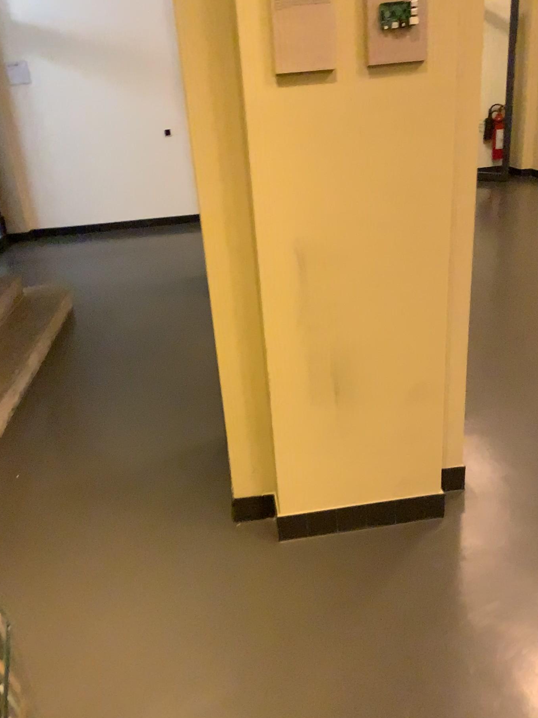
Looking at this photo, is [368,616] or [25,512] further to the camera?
[25,512]

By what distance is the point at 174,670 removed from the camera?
166 cm

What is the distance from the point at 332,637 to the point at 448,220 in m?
1.21

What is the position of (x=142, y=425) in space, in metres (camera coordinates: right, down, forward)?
(-0.58, 0.31, 2.92)

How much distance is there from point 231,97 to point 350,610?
145 cm

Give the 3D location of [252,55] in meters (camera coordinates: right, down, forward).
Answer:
(-0.04, -0.75, 1.56)

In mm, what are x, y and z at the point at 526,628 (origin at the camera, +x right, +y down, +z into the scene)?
(687, 719, 1704)

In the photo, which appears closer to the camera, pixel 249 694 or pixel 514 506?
pixel 249 694

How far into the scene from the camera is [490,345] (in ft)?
11.6

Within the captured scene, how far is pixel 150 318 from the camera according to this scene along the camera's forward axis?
167 inches

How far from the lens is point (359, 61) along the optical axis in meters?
1.56

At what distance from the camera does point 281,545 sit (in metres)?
2.09

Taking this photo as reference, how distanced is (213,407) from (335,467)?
1.12 m

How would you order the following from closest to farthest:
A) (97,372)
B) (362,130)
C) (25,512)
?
(362,130) < (25,512) < (97,372)

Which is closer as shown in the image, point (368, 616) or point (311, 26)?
point (311, 26)

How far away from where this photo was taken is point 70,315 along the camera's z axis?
4.33 m

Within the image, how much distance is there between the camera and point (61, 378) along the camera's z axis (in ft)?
11.4

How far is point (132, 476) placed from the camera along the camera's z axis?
254 cm

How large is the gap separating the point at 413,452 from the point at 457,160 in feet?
3.00

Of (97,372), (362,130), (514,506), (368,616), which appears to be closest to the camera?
(362,130)

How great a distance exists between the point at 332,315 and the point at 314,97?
58cm

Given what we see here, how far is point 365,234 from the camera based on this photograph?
1.74 m

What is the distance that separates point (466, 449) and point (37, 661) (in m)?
1.73
